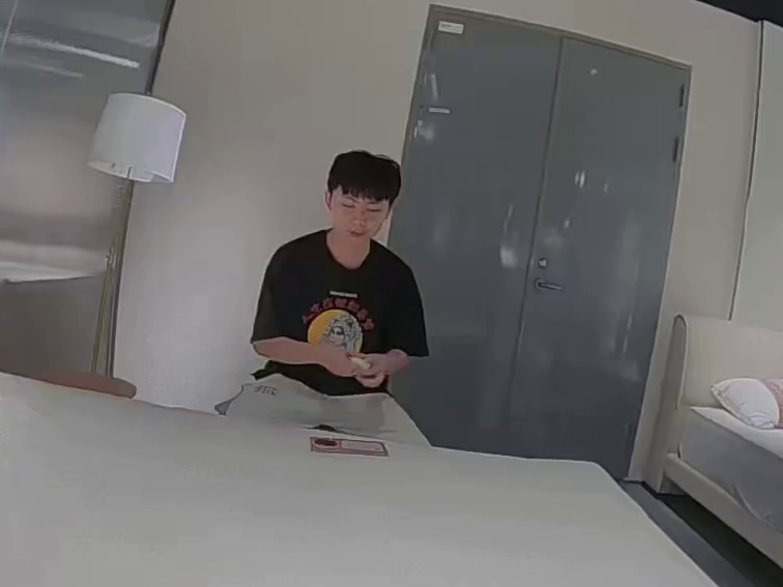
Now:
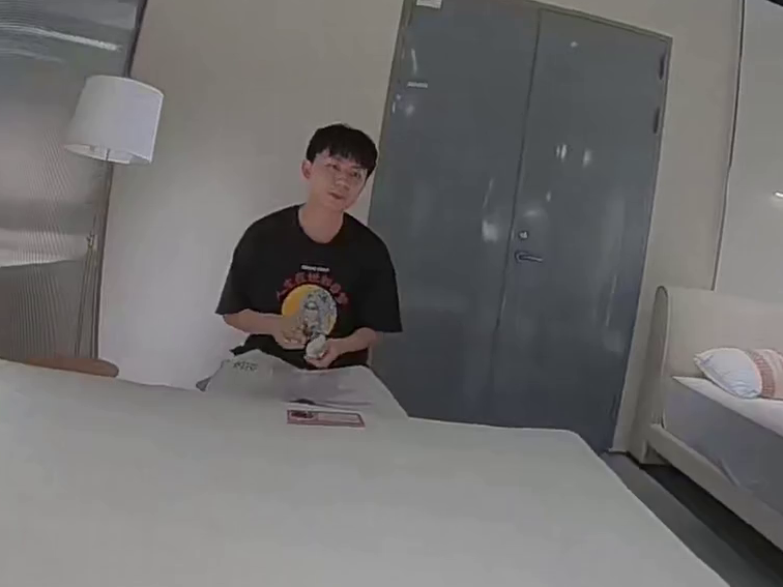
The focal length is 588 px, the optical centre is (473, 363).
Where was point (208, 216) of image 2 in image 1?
[228, 238]
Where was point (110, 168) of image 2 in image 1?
[130, 186]
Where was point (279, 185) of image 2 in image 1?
[300, 209]
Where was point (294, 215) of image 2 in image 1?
[322, 240]
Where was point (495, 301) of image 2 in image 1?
[513, 329]
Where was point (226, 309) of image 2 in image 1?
[258, 336]
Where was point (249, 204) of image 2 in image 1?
[271, 227]
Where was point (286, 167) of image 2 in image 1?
[306, 190]
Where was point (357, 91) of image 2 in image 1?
[378, 116]
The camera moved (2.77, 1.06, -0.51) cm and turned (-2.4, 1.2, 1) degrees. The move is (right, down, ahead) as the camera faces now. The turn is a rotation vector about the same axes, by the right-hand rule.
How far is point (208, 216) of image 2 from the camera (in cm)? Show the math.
Same point in image 1: (228, 238)
Lens distortion: too large to triangulate
Estimated depth ≈ 262.9 cm
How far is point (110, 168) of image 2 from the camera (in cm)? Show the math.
Same point in image 1: (130, 186)
Lens distortion: too large to triangulate
Estimated depth ≈ 251.9 cm
